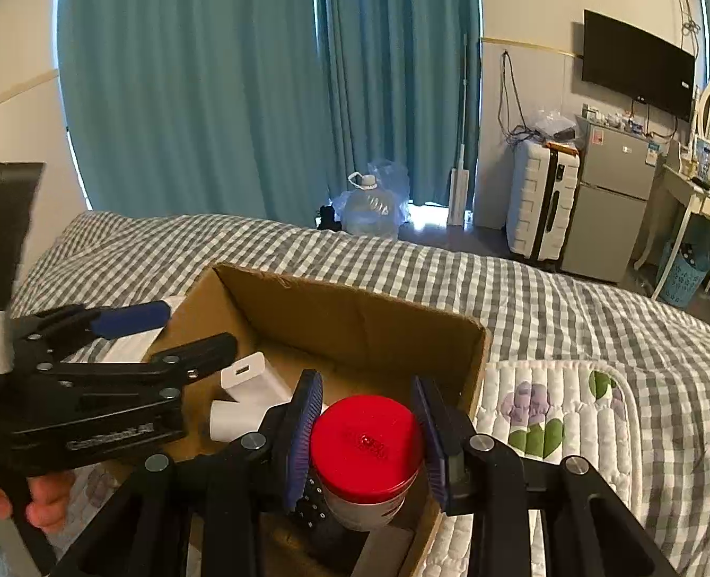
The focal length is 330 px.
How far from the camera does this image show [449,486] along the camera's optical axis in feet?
0.208

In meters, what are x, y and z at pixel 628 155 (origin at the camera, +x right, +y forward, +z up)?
(1.226, 0.998, 0.618)

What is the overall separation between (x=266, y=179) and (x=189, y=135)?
1.642 feet

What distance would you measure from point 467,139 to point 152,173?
1.646 metres

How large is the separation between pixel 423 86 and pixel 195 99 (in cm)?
127.4

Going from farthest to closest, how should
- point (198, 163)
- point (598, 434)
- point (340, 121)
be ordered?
point (340, 121), point (198, 163), point (598, 434)

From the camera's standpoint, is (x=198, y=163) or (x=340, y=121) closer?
(x=198, y=163)

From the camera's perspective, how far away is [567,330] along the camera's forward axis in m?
0.284

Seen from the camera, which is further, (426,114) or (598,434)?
(426,114)

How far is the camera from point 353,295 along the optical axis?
0.711 ft

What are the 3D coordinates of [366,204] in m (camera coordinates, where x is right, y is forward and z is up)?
(0.051, 1.441, 0.376)

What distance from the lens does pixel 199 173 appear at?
3.714 feet

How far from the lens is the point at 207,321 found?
0.839 feet

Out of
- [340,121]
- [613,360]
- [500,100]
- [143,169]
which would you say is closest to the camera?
[613,360]

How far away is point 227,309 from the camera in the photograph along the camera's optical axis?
0.276m

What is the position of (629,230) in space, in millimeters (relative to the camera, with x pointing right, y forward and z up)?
(1349, 1171, 297)

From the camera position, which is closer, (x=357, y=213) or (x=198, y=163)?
(x=198, y=163)

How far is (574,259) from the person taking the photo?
140.0 cm

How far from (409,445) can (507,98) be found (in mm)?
1909

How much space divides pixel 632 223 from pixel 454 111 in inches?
46.05

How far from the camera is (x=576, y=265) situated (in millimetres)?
1412

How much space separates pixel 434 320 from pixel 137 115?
1.157m

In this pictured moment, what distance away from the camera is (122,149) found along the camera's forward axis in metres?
0.800
